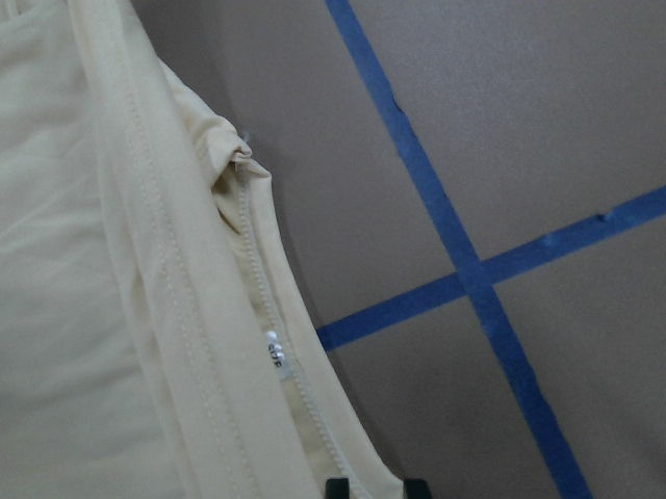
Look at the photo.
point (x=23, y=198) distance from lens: 0.236 metres
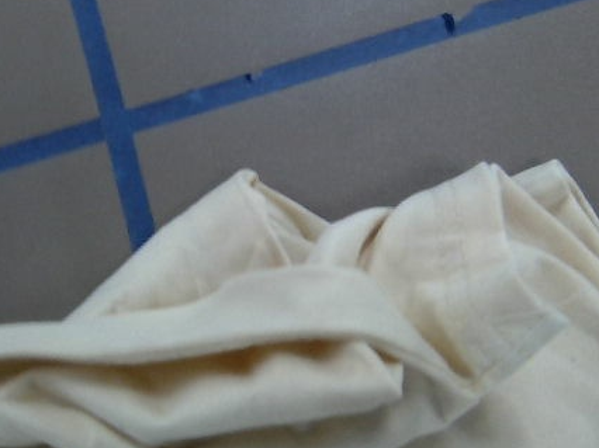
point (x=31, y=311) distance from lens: 0.222 metres
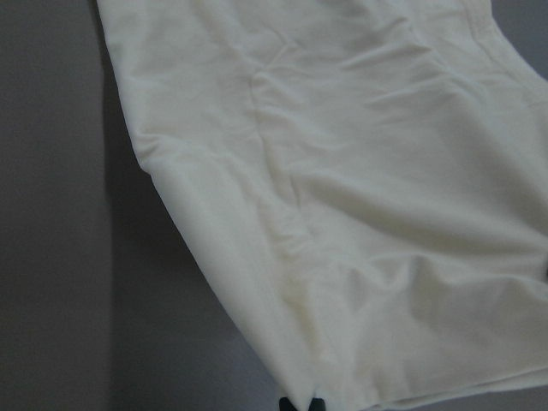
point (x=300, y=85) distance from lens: 0.280 metres
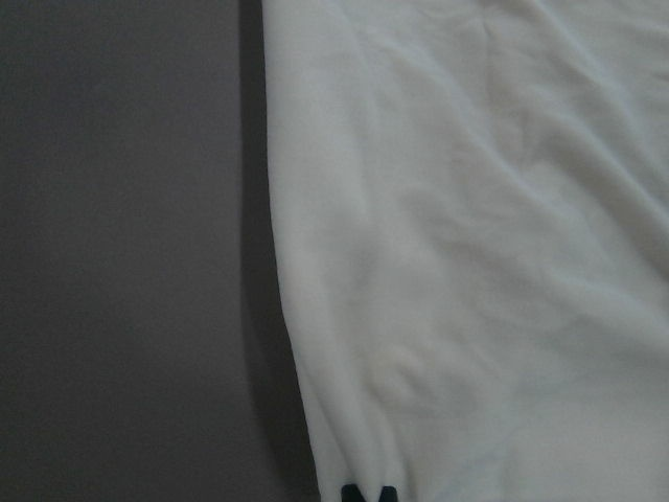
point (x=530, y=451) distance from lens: 0.168 metres
